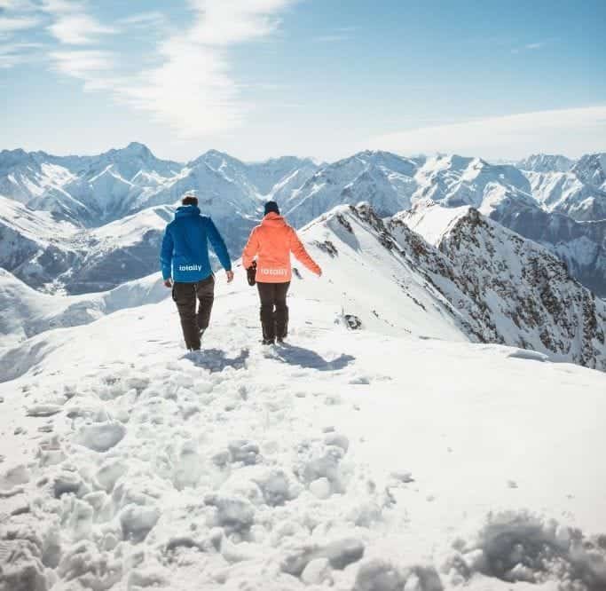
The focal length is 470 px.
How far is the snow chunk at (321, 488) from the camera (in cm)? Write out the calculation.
Edge pixels: (309, 488), (331, 488)
True span ~ 21.8 cm
Span in pixels = 331 - 309 = 22 px
Depth = focal length * true span / span in pixels = 470 * 21.8 / 22 = 465.7 cm
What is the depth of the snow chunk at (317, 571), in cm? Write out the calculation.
Edge pixels: (301, 573), (330, 573)
True span ~ 22.9 cm
Span in pixels = 330 - 301 = 29 px
Depth = focal length * true span / span in pixels = 470 * 22.9 / 29 = 371.1 cm
